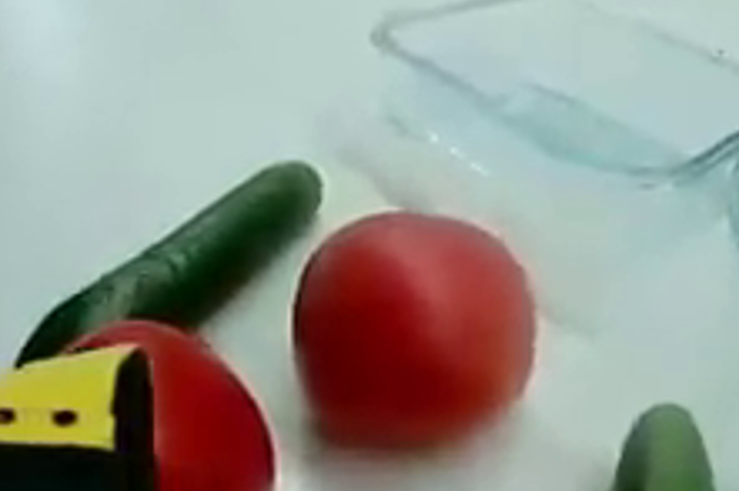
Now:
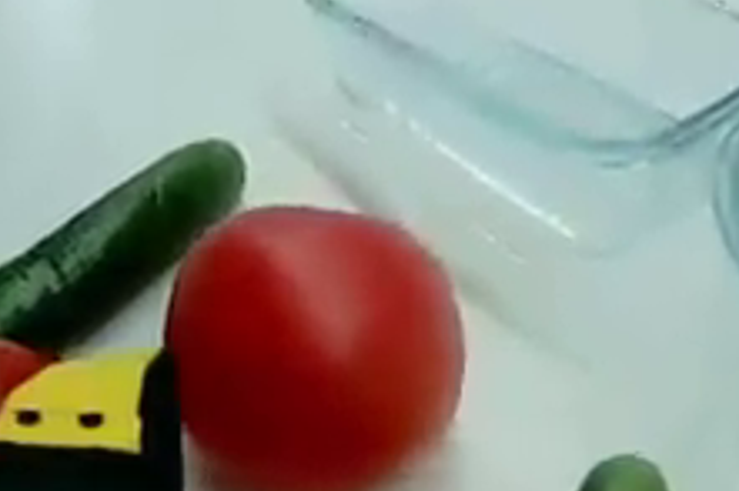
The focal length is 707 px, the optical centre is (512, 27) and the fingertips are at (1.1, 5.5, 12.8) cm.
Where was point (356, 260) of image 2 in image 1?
[452, 253]
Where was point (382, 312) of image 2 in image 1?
[474, 293]
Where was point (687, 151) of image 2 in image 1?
[703, 178]
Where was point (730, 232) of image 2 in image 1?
out of view
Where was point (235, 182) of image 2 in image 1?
[314, 198]
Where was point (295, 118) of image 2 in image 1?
[352, 144]
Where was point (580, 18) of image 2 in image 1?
[603, 65]
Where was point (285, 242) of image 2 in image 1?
[395, 238]
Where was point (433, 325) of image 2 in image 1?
[513, 306]
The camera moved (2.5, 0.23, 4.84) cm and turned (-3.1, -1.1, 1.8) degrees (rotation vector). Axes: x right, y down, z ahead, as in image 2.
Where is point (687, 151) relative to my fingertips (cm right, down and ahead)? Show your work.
Match in image 1: (703, 178)
Lens distortion: too large to triangulate
Depth ≈ 20.2 cm
Right of the camera ≈ 5.2 cm
Down from the camera ≈ 3.7 cm
From the fingertips = (right, down, depth) - fingertips = (5.2, 3.7, 20.2) - (1.1, 5.5, 12.8) = (4.1, -1.8, 7.4) cm
Between the fingers? no
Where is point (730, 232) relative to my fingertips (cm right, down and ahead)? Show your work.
Match in image 1: out of view, so can't triangulate
Depth ≈ 15.9 cm
Right of the camera ≈ 5.2 cm
Down from the camera ≈ 4.9 cm
From the fingertips = (right, down, depth) - fingertips = (5.2, 4.9, 15.9) - (1.1, 5.5, 12.8) = (4.1, -0.6, 3.1) cm
Between the fingers? no
